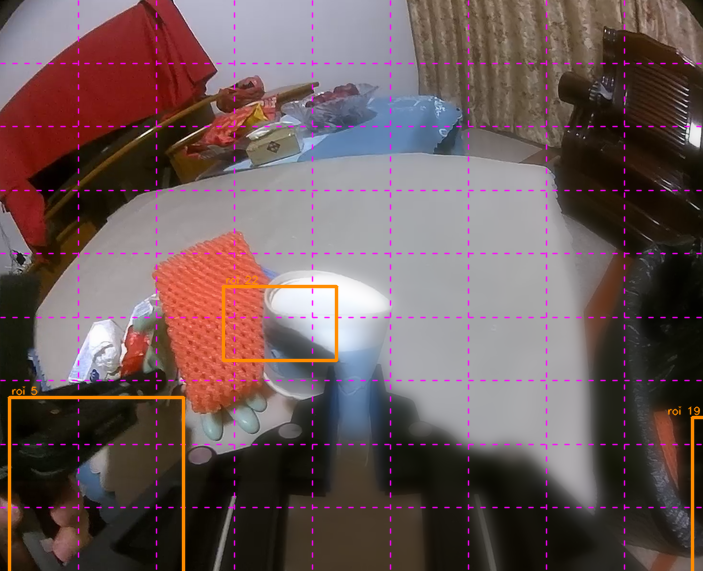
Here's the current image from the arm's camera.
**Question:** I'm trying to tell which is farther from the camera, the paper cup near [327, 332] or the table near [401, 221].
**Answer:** The table

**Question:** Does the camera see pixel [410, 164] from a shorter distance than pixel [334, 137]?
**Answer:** Yes

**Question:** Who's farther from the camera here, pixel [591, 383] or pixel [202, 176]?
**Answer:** Pixel [202, 176]

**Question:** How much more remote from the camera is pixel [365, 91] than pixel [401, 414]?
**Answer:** 61.4 centimetres

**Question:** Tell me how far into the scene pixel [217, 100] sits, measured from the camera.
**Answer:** 116.7 centimetres

